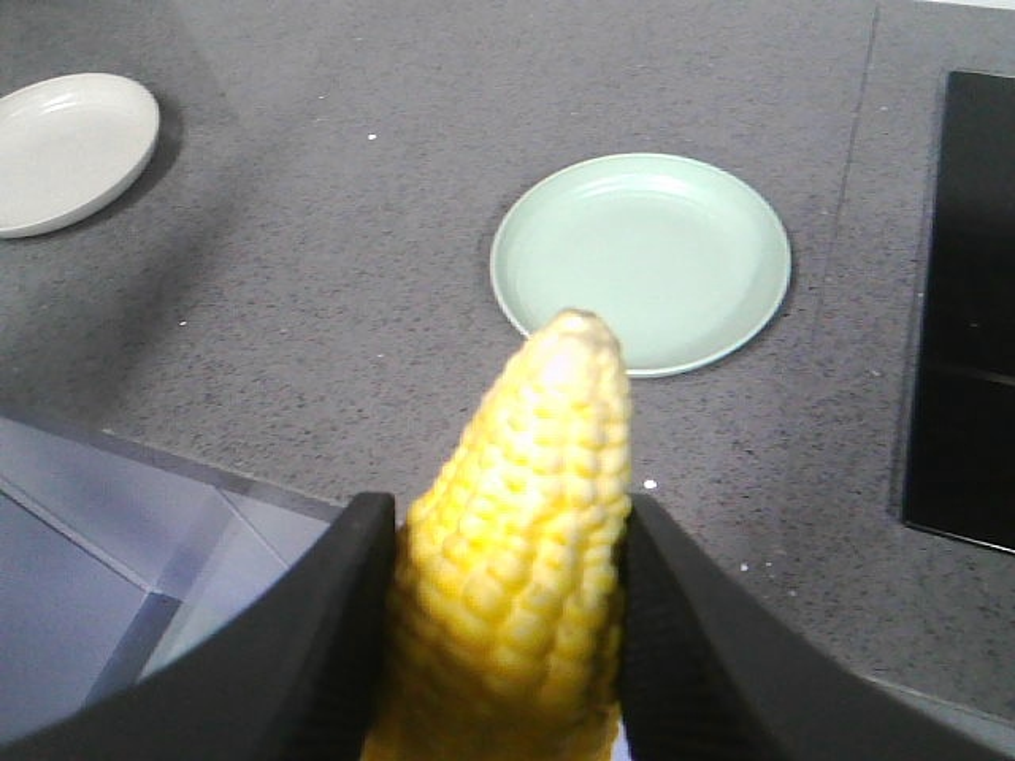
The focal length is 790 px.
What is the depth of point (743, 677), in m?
0.07
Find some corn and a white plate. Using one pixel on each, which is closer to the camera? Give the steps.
Corn: at (505, 601), depth ≈ 9.8 cm
White plate: at (657, 241), depth ≈ 55.4 cm
Comparison: 9.8 < 55.4
Answer: corn
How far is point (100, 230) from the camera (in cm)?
64.2
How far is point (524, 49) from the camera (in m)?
0.71
